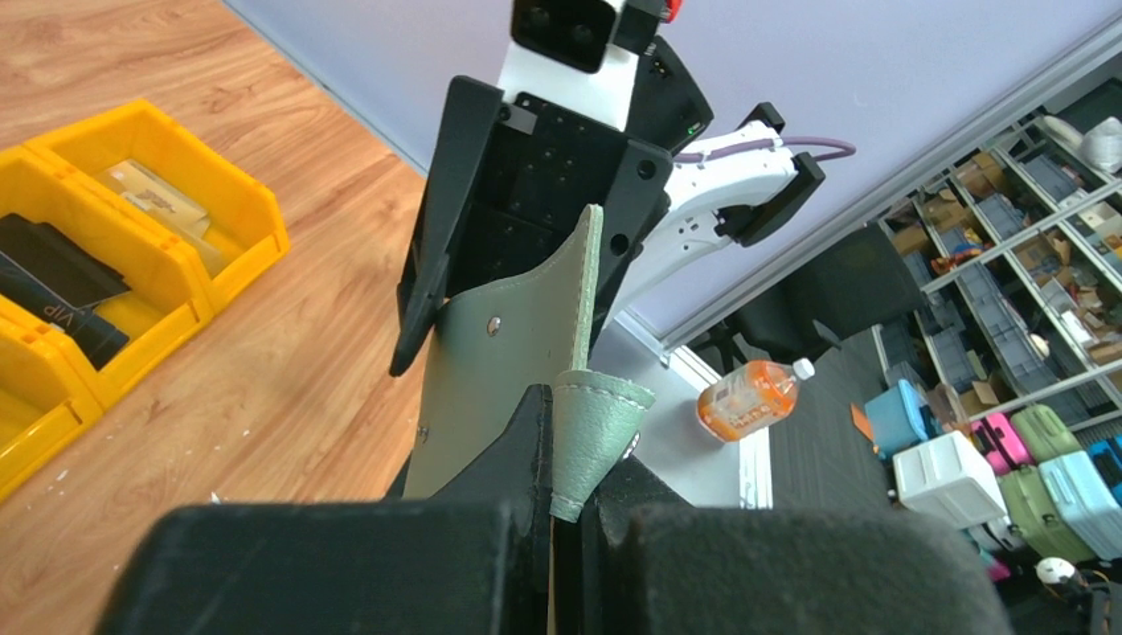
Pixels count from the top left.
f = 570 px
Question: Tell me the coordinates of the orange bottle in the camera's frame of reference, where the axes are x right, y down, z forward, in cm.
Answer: (28.9, 13.1, 94.6)

